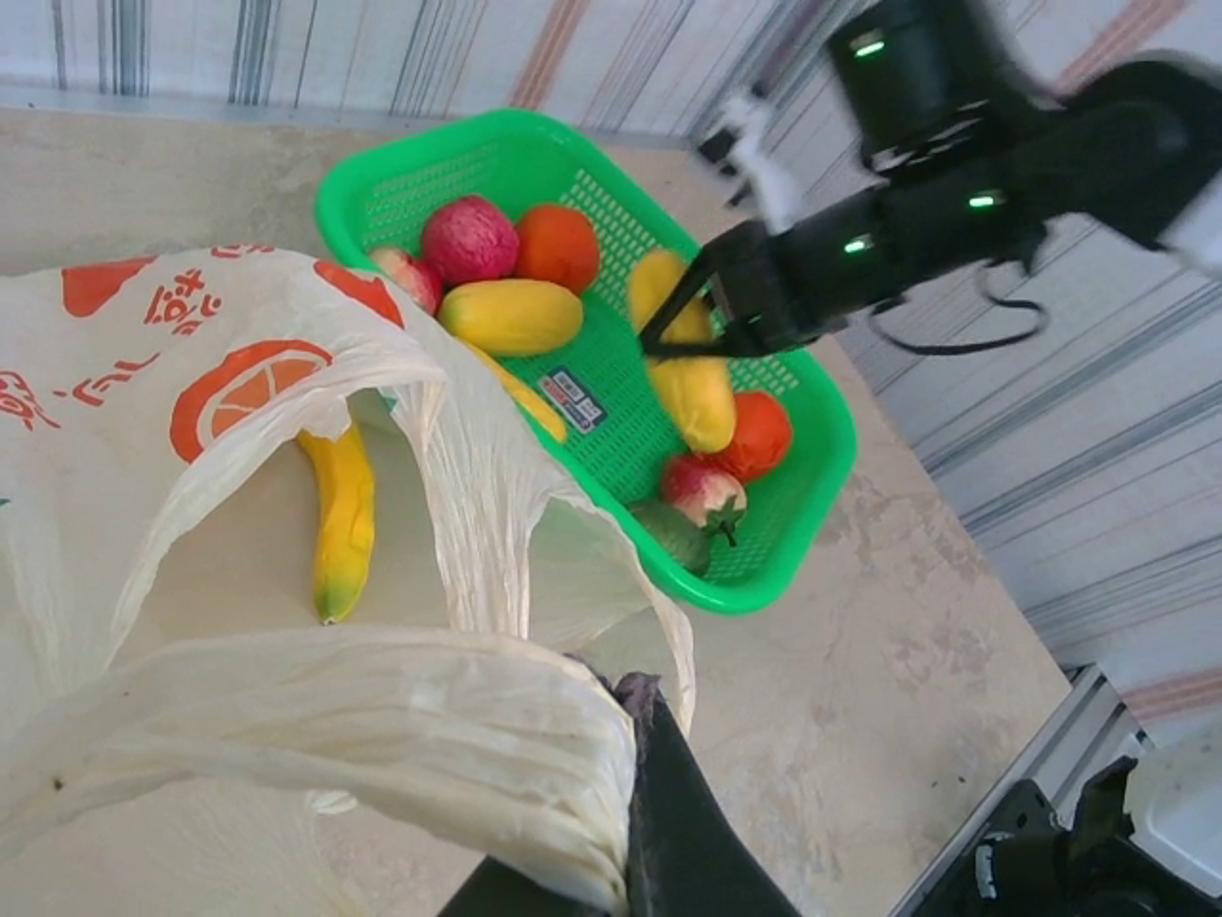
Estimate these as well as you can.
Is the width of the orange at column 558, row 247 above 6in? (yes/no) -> no
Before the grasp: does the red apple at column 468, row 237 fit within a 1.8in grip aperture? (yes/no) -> no
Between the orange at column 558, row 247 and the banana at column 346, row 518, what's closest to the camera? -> the banana
